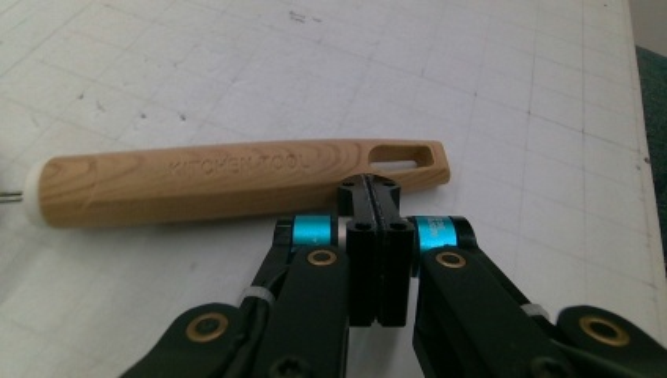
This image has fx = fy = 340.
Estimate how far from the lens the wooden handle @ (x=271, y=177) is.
About 3.9 inches
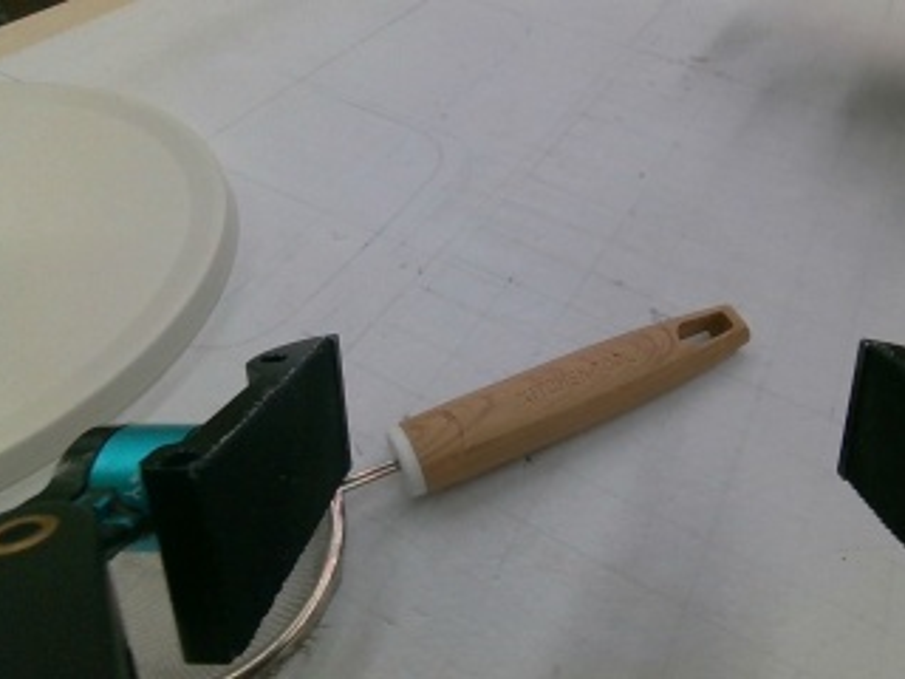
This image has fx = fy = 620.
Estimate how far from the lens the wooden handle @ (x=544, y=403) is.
About 6.8 inches
